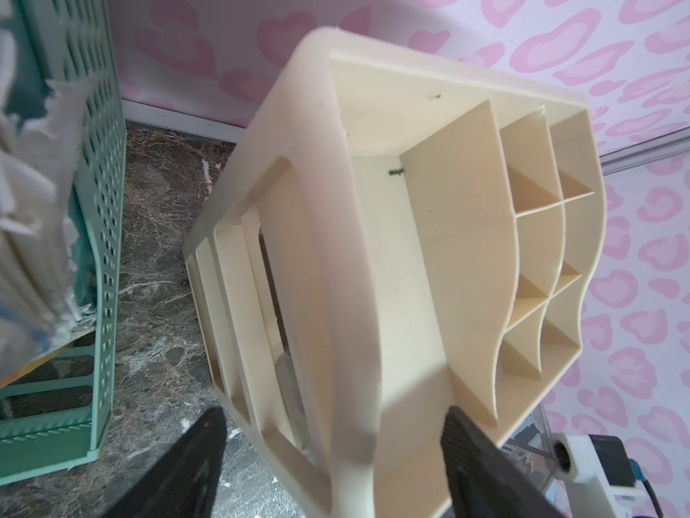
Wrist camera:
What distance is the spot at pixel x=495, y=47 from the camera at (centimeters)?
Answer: Roughly 29.7 cm from the viewpoint.
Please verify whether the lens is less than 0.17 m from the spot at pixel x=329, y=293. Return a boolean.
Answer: True
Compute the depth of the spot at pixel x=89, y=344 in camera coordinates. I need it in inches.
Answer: It's roughly 9.7 in from the lens.
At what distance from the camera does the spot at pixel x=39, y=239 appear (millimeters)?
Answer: 58 mm, roughly.
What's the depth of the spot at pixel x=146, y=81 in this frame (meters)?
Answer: I'd say 0.277 m.
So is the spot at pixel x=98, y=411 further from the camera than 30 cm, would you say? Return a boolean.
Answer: False
